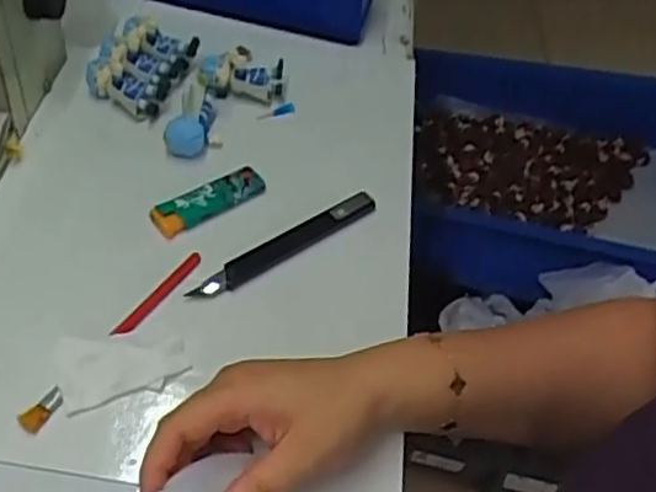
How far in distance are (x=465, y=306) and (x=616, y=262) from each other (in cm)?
18.4

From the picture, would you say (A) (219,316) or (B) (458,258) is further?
(B) (458,258)

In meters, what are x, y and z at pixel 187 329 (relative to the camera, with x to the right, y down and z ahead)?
(-0.088, 0.052, 0.479)

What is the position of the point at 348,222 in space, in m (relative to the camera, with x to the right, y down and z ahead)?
(0.014, -0.016, 0.507)

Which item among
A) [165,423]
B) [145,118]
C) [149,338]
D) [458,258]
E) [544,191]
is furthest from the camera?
[544,191]

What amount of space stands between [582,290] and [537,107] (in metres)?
0.40

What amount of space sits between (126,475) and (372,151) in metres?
0.40

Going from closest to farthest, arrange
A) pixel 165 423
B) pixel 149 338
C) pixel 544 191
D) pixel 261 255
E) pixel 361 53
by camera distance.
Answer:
1. pixel 165 423
2. pixel 149 338
3. pixel 261 255
4. pixel 361 53
5. pixel 544 191

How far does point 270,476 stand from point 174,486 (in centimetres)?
4.3

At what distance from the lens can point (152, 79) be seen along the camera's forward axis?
21.94 inches

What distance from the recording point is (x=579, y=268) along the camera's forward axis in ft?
3.03

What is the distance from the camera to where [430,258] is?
900mm

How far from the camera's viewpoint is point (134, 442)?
39.4 cm

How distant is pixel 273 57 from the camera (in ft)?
2.08

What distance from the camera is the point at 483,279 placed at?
978 millimetres

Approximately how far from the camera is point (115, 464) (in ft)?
1.27

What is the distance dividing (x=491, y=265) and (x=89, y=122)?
574mm

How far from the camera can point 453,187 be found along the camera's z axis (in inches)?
44.49

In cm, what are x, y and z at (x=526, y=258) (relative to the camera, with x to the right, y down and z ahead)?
(25.2, 1.7, 99.6)

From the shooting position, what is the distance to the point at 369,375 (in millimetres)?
378

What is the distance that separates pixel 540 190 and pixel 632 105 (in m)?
0.22

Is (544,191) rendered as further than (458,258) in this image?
Yes
